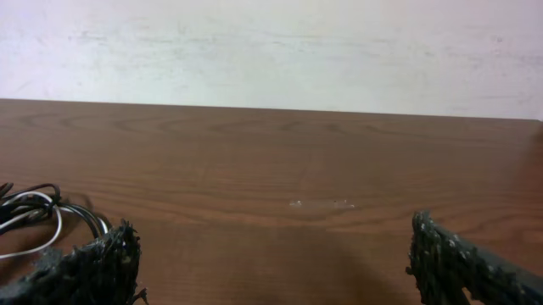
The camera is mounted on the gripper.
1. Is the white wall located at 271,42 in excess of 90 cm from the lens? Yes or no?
No.
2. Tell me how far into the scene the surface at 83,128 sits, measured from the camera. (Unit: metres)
Around 0.540 m.
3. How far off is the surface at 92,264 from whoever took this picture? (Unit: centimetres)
Around 7.1 cm.
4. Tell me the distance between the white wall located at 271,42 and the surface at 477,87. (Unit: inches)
Around 17.4 in.
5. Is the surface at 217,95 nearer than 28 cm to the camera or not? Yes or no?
No.
